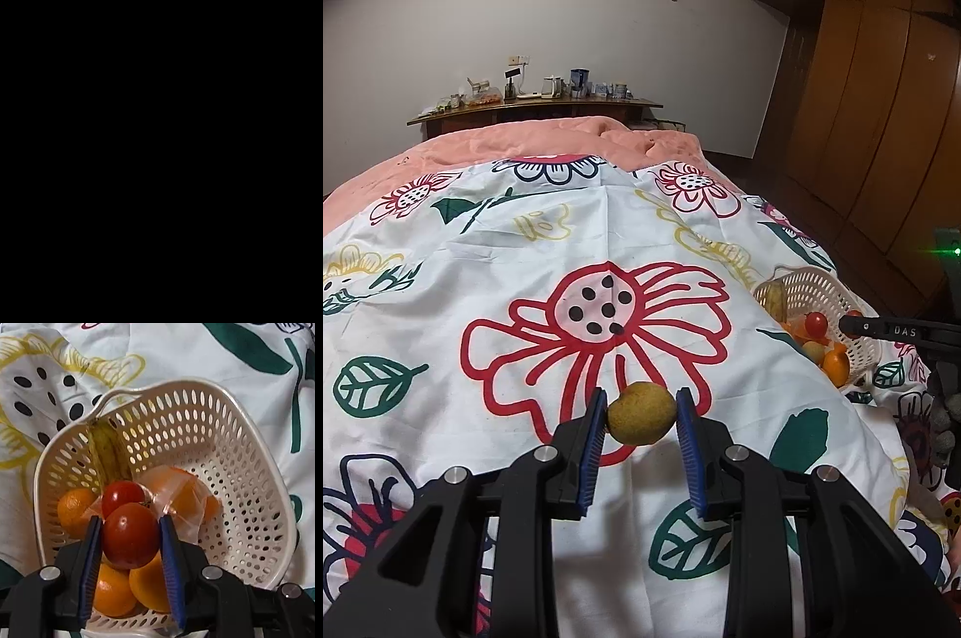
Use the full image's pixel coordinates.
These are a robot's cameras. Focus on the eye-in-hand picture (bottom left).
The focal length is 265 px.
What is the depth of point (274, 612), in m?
0.061
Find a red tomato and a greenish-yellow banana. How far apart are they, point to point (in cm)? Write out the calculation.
Red tomato: at (130, 535), depth ≈ 11.0 cm
Greenish-yellow banana: at (107, 452), depth ≈ 20.2 cm
Gap in the image plane ≈ 4.1 cm
Depth gap = 20.2 - 11.0 = 9.2 cm
Total distance = √(gap in the image plane² + depth gap²) = √(4.1² + 9.2²) = 10.1 cm
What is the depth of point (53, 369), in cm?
30.1
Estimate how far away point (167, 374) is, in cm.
27.4
